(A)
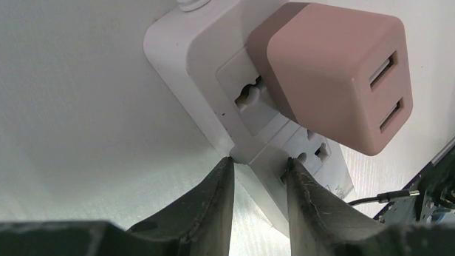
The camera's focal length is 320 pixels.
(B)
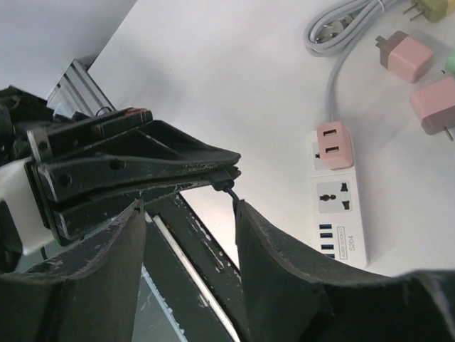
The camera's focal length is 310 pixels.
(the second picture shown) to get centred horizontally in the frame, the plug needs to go left.
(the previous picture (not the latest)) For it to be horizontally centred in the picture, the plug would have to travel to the left.
